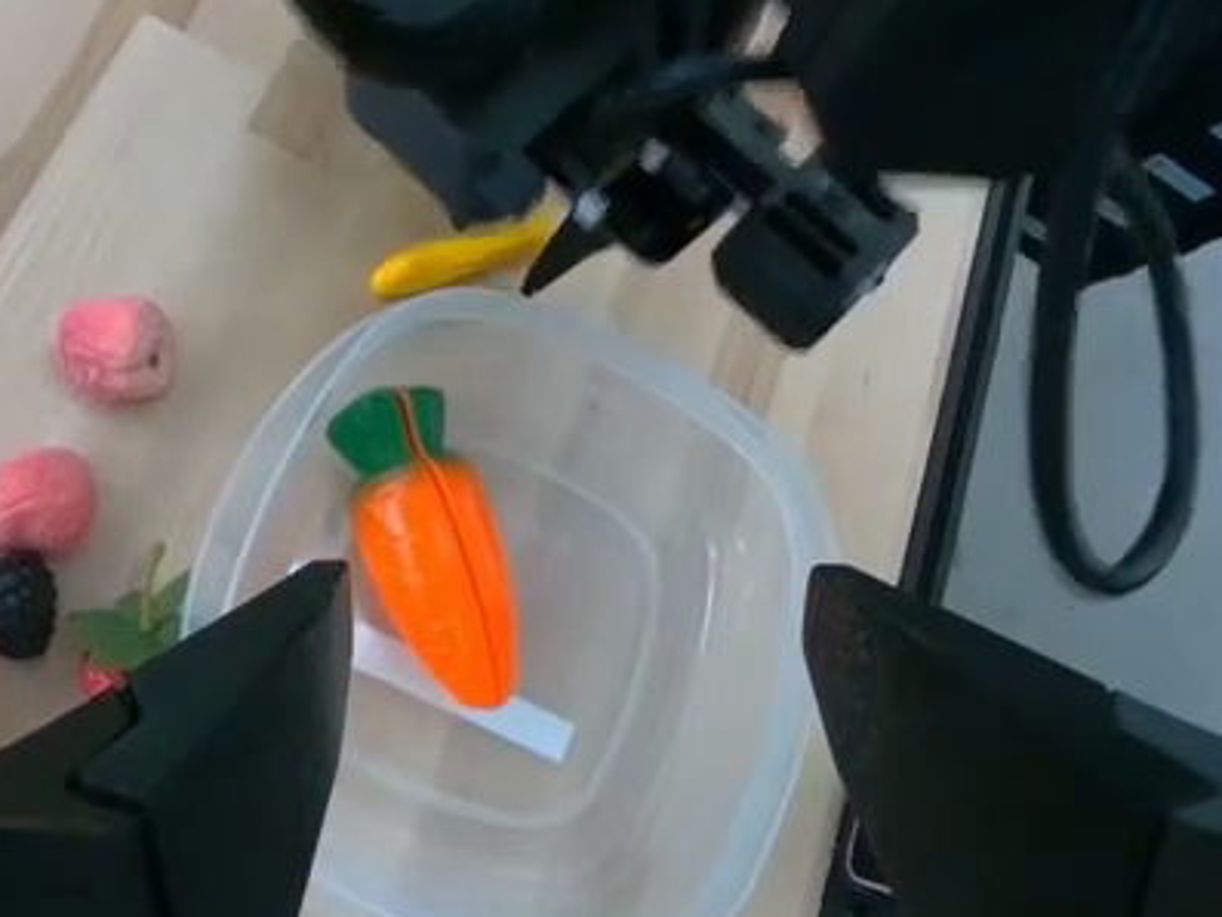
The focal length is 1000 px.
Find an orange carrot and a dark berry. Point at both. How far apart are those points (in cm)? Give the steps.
Orange carrot: pixel (438, 573), depth ≈ 26.6 cm
Dark berry: pixel (7, 601), depth ≈ 24.8 cm
Difference in the image plane ≈ 10.7 cm
Depth difference = 26.6 - 24.8 = 1.8 cm
Total distance = √(difference in the image plane² + depth difference²) = √(10.7² + 1.8²) = 10.9 cm
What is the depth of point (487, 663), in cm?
26.8
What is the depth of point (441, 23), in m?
0.18
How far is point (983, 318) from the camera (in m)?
0.41
